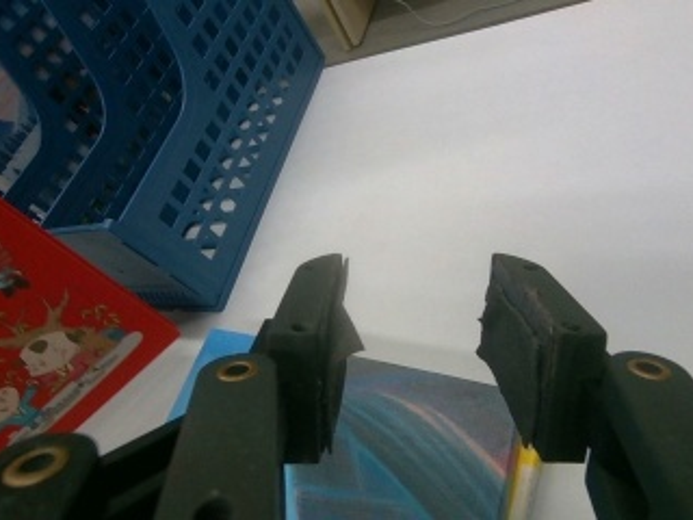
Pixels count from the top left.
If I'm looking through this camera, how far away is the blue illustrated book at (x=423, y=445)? 17.6 cm
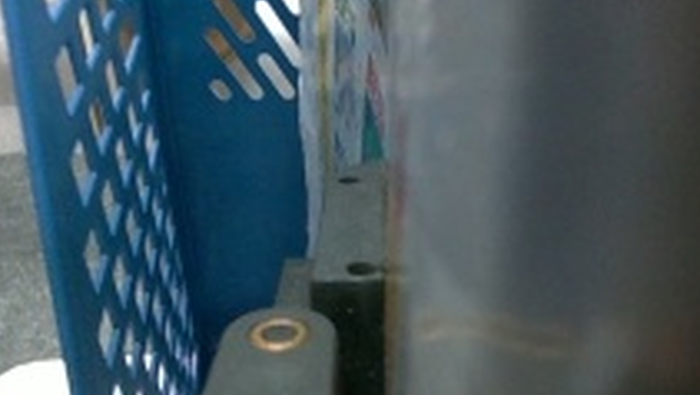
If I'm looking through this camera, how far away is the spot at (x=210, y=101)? 24.9 cm
